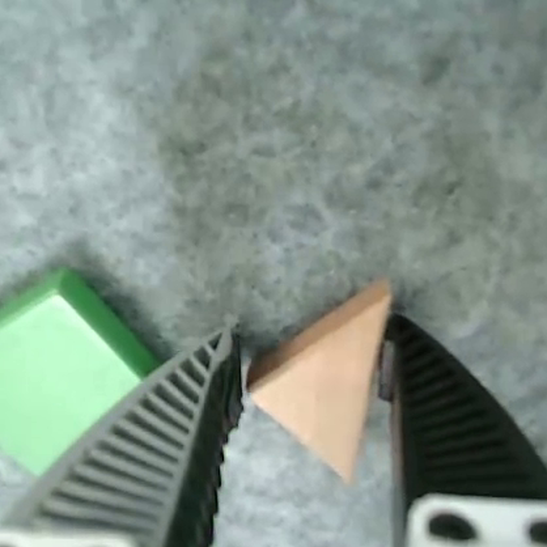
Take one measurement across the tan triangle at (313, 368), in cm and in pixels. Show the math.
True span: about 2.2 cm
Endpoints: (262, 358), (370, 381)
Span in pixels = sqrt((370 - 262)^2 + (381 - 358)^2) = 110 px
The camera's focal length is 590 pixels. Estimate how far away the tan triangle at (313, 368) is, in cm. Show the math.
Distance from the camera = focal length * true span / span in pixels = 590 * 2.2 / 110 = 11.8 cm
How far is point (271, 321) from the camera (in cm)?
11.8
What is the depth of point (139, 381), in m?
0.112
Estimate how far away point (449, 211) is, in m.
0.107
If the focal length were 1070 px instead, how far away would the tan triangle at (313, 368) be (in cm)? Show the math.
Distance from the camera = focal length * true span / span in pixels = 1070 * 2.2 / 110 = 21.4 cm
